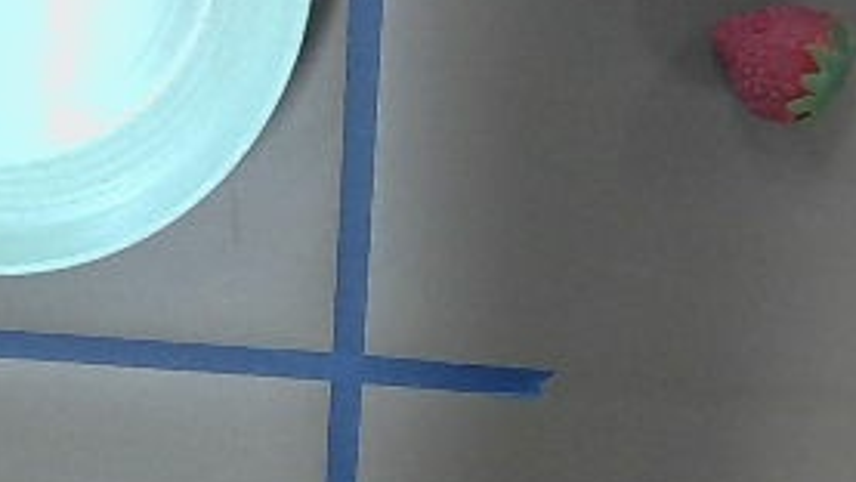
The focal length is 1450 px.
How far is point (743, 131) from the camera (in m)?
0.410
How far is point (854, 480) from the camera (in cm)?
44.1
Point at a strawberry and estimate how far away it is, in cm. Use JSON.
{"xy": [789, 57], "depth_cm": 37.5}
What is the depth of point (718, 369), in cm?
43.5
